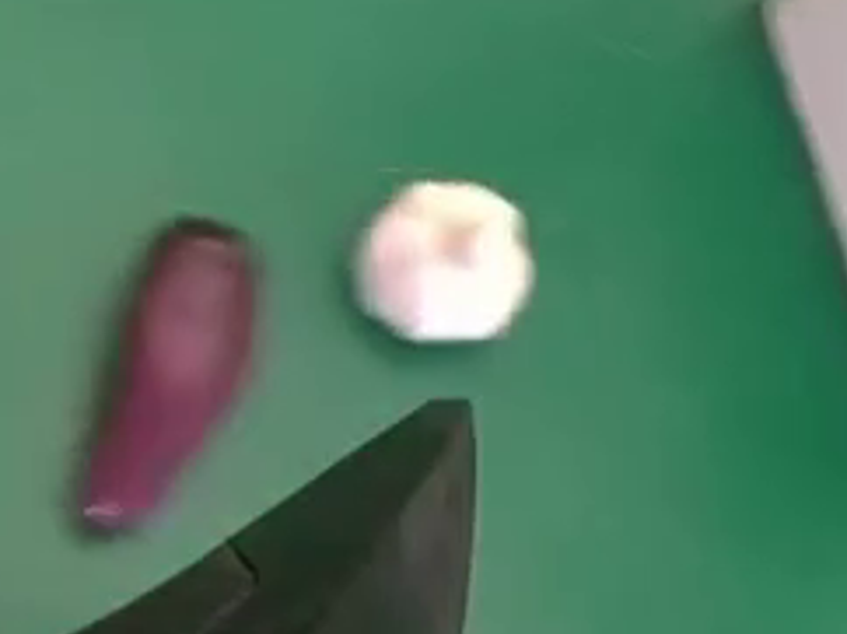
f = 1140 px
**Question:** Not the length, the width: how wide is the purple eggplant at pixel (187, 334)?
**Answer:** 0.8 in.

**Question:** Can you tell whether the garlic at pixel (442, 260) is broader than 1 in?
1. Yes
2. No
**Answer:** 1

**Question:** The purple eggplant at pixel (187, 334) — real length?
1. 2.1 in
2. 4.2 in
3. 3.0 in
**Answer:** 1

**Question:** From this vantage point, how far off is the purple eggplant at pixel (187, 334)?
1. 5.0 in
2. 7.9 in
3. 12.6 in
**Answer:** 2

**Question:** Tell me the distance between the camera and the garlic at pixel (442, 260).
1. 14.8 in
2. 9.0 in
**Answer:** 2

